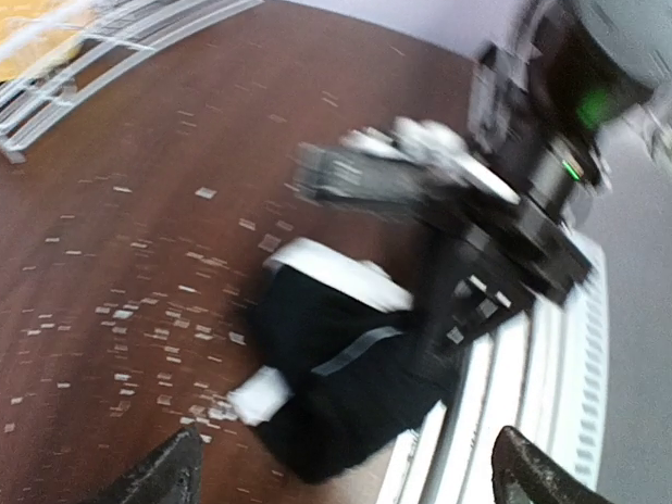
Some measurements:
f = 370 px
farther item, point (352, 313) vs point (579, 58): point (352, 313)
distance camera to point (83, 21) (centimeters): 31.6
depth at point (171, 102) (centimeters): 30.4
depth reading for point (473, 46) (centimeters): 48.4
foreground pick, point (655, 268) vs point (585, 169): point (585, 169)
